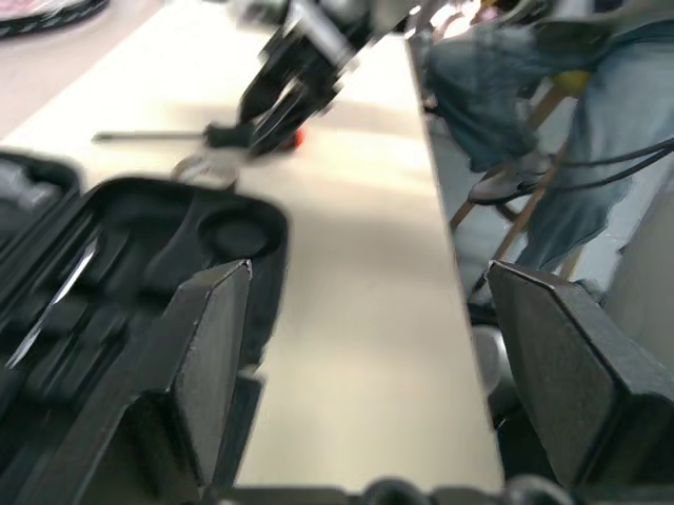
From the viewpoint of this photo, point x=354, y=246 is 0.318 m away.
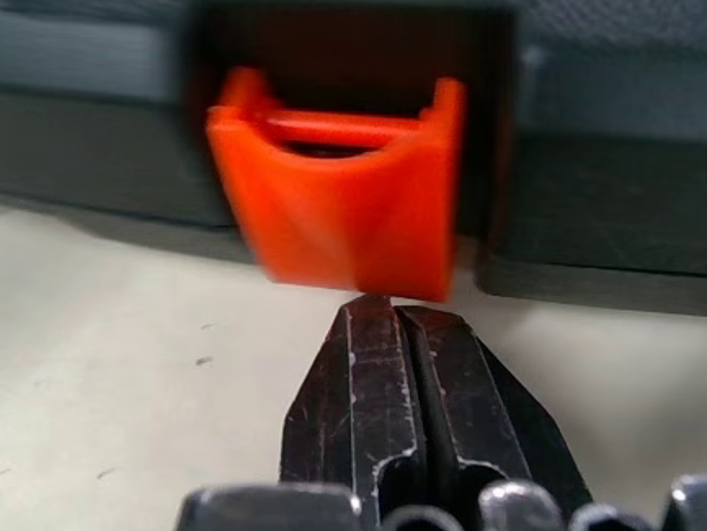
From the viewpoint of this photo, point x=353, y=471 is 0.059 m away.
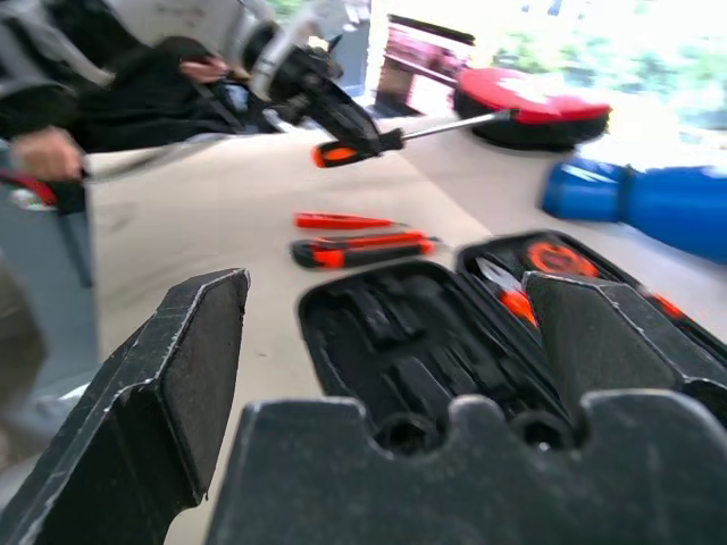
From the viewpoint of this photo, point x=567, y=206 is 0.488 m away.
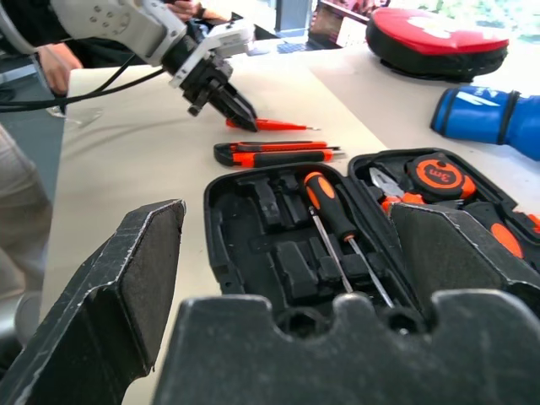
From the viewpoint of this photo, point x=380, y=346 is 0.044 m away.
